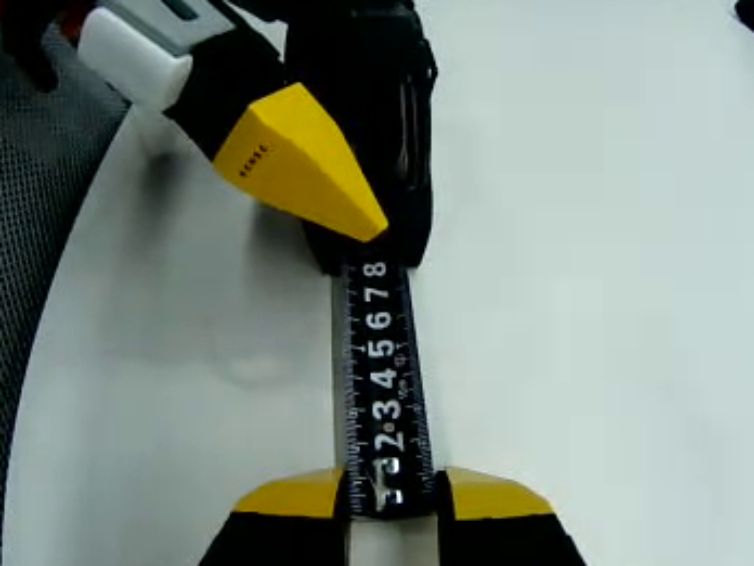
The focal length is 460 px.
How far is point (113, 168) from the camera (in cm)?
21.6
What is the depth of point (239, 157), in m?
0.113
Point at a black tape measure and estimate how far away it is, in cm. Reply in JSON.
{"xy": [388, 460], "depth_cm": 11.7}
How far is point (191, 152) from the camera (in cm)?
21.7
